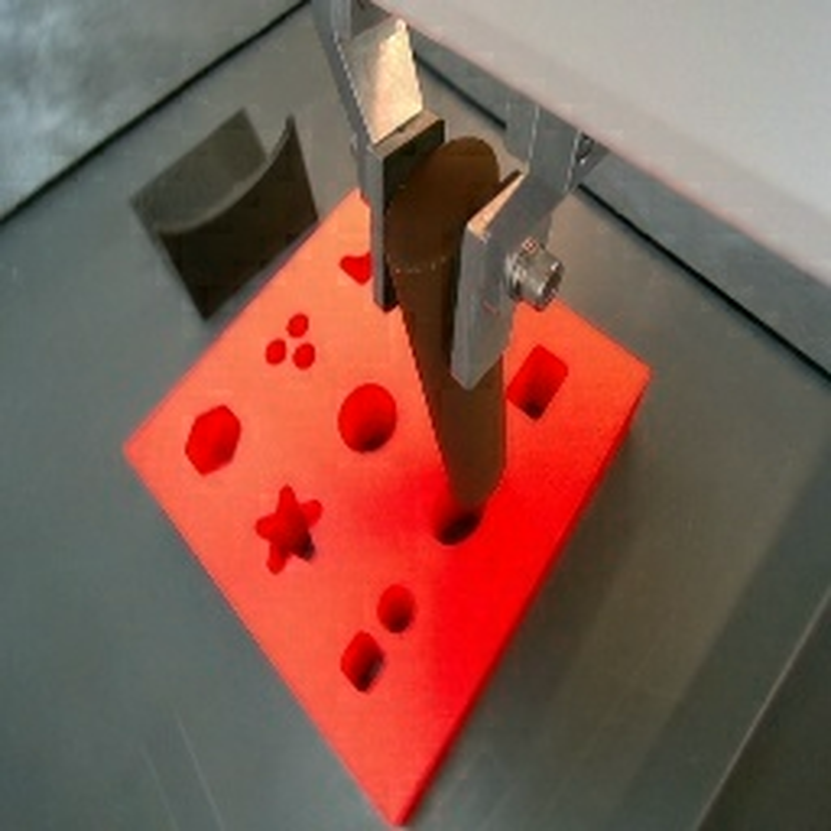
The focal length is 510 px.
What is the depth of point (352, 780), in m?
0.271
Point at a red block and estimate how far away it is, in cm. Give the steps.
Position in the image: (329, 530)
Endpoints: (177, 390), (534, 597)
Apparent size = sqrt((534 - 177)^2 + (597 - 390)^2) = 413 px
Physical size: about 23.4 cm
Distance = focal length * physical size / apparent size = 510 * 23.4 / 413 = 28.9 cm
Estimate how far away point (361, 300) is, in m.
0.335
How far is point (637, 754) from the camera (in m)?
0.261
